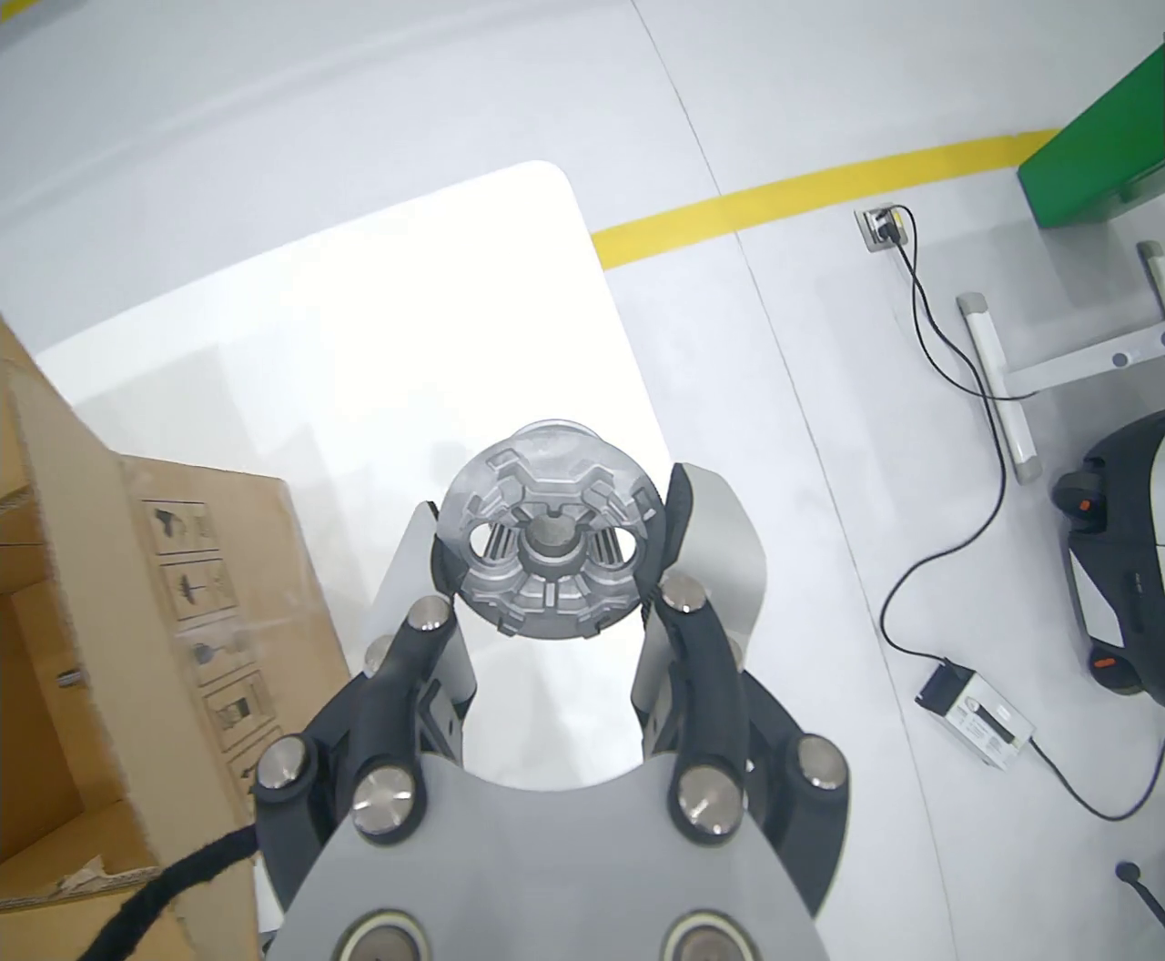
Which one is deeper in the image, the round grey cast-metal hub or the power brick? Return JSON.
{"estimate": "power brick"}
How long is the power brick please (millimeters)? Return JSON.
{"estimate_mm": 250}
